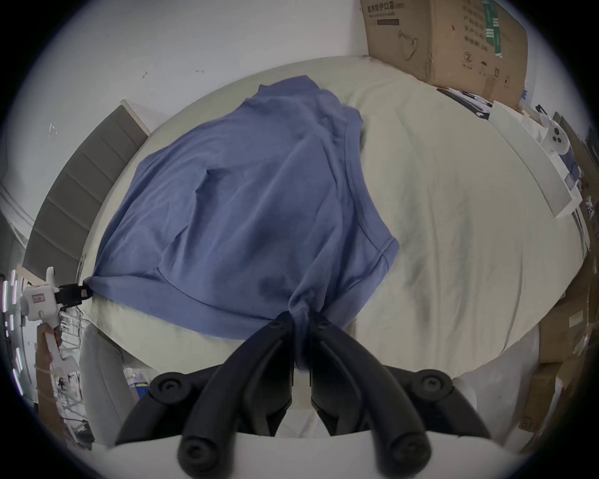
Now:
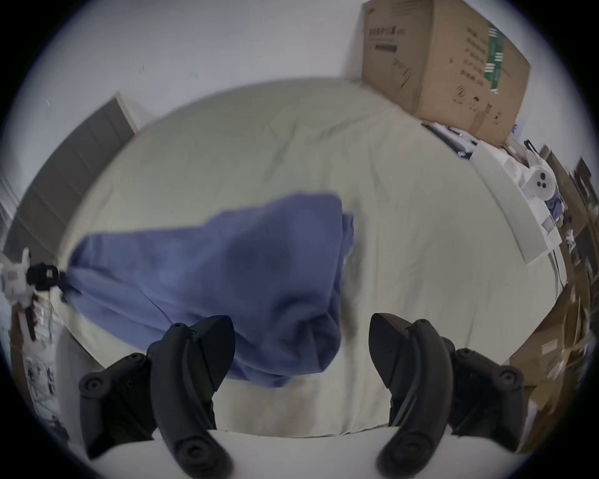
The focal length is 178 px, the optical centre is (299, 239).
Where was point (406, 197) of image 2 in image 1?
[440, 146]
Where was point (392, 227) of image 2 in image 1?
[434, 170]
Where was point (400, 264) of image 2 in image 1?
[449, 202]
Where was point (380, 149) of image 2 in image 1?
[406, 108]
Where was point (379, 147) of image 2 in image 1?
[404, 107]
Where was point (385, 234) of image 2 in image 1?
[429, 176]
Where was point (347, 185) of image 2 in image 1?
[383, 136]
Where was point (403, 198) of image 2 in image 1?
[437, 147]
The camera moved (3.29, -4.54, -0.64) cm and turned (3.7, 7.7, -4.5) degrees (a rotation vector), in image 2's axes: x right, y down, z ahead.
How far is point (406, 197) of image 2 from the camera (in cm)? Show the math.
Match in image 1: (440, 146)
Lens distortion: too large to triangulate
Estimated depth ≈ 21.8 cm
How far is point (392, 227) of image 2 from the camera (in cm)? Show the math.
Match in image 1: (434, 170)
Lens distortion: too large to triangulate
Estimated depth ≈ 19.7 cm
